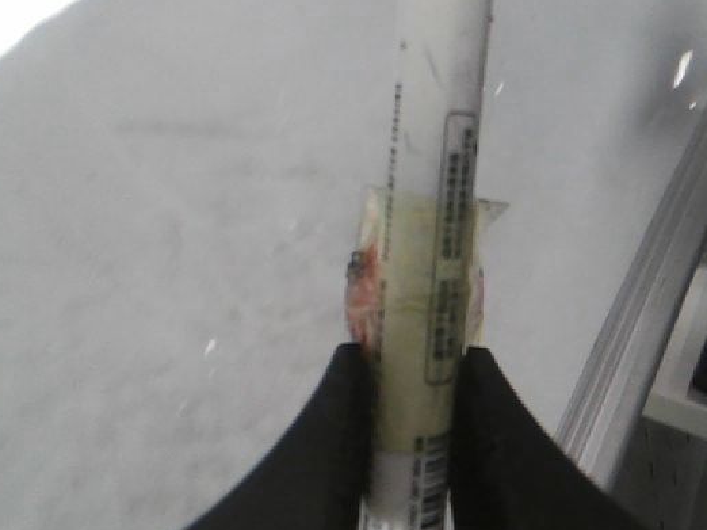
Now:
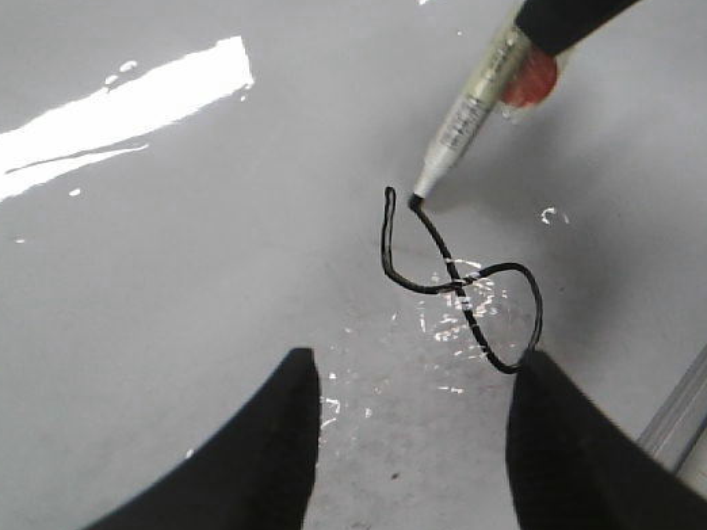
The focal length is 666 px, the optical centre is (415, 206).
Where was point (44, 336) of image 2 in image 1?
out of view
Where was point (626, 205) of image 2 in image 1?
[536, 0]
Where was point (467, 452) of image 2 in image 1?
hidden
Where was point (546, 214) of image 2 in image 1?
hidden
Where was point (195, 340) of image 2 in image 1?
out of view
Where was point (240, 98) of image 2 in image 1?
out of view
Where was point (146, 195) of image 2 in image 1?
out of view
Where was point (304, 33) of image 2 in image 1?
out of view
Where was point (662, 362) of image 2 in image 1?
[614, 220]
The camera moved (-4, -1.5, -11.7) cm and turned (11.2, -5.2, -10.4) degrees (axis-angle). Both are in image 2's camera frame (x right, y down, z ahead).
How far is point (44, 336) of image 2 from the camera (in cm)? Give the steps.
Match in image 1: out of view, so can't triangulate
Depth by eye: about 21.0 cm
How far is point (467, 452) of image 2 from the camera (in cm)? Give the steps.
Match in image 1: hidden, so can't triangulate
Depth by eye: about 26.0 cm
